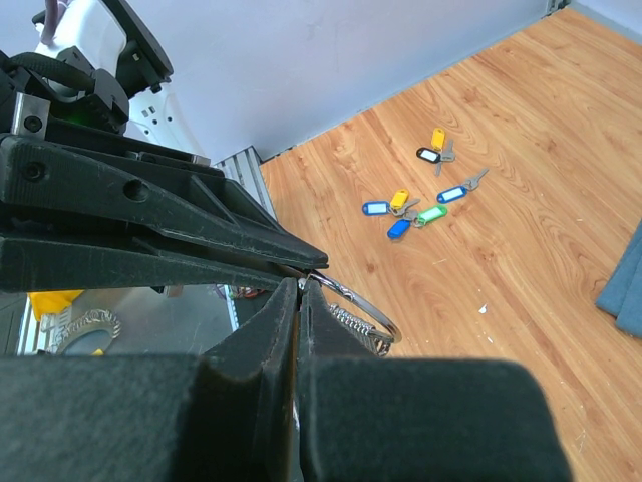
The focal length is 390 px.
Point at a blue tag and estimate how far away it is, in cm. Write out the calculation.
Position in the image: (397, 230)
Opposite edges: (389, 237), (407, 219)
Size in the image = √((407 − 389)² + (237 − 219)²) = 25 px
Actual size ≈ 4.3 cm
Distance = focal length × actual size ÷ size in the image = 390 × 4.3 ÷ 25 = 67.1 cm
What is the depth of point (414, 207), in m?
0.650
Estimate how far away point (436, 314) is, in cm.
54.4
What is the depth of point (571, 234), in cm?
54.0
